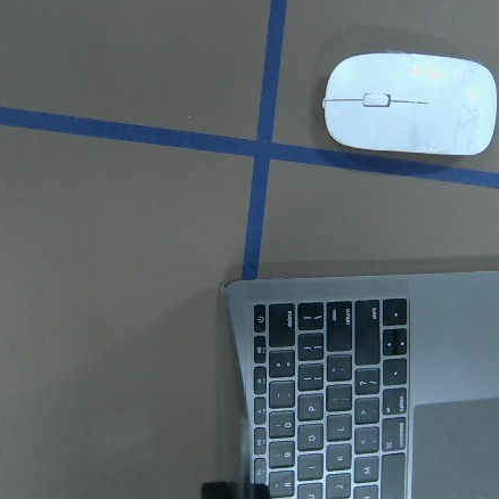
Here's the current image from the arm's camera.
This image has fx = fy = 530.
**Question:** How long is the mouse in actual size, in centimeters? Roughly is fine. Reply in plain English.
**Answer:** It's 11 cm long.

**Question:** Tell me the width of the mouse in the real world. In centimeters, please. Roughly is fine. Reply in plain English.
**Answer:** I'd estimate 6 cm.

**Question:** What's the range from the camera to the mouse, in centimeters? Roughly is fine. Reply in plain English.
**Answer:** About 32 cm.

